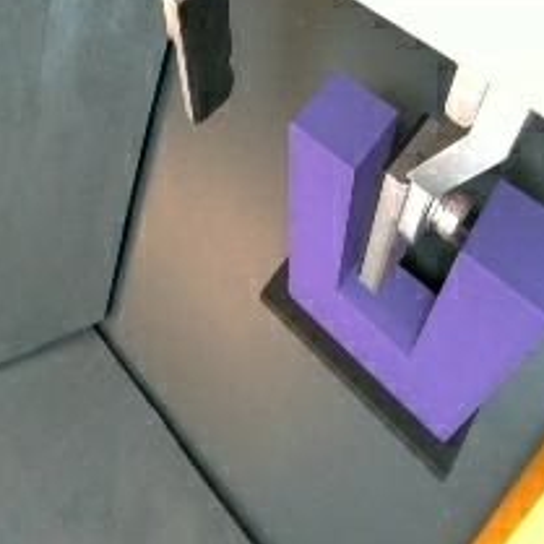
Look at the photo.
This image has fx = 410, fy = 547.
camera-nearest of pixel (342,230) and pixel (74,212)	Pixel (342,230)
pixel (300,540)-pixel (438,464) closer to camera	Pixel (438,464)
lens-to-pixel (84,209) distance	33cm
distance camera to pixel (412,261)	22cm
